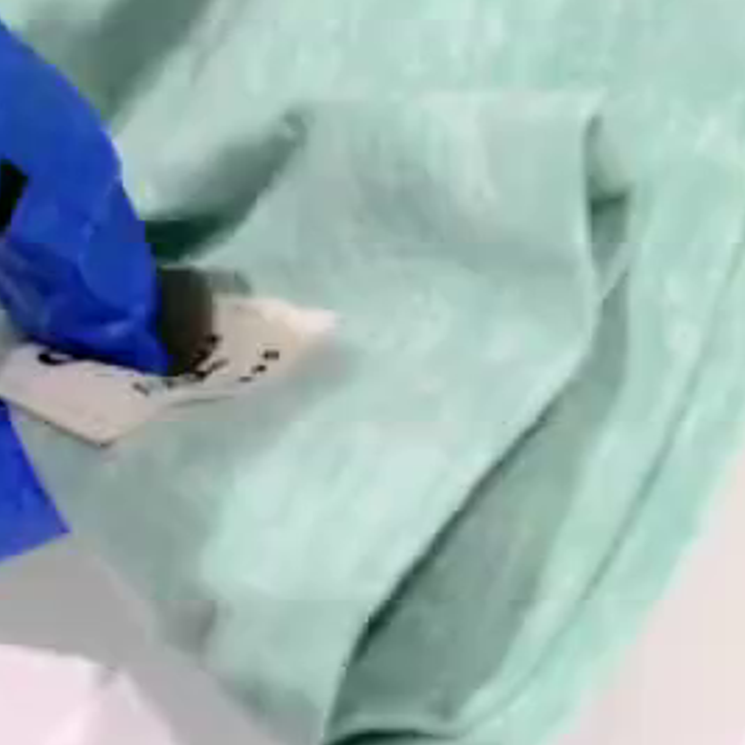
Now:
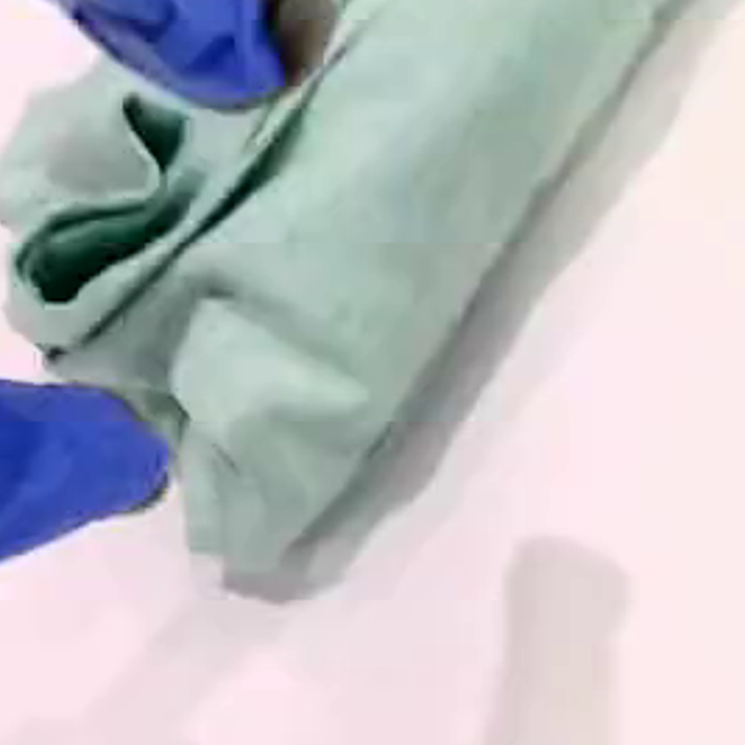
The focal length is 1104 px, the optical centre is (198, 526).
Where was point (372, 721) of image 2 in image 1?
out of view
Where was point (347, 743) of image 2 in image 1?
out of view
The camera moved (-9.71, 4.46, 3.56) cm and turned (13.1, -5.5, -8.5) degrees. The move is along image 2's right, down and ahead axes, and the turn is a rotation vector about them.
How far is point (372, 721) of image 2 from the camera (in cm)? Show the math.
Same point in image 1: out of view, so can't triangulate
Estimated depth ≈ 15.6 cm
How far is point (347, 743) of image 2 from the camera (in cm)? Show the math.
Same point in image 1: out of view, so can't triangulate
Estimated depth ≈ 15.7 cm
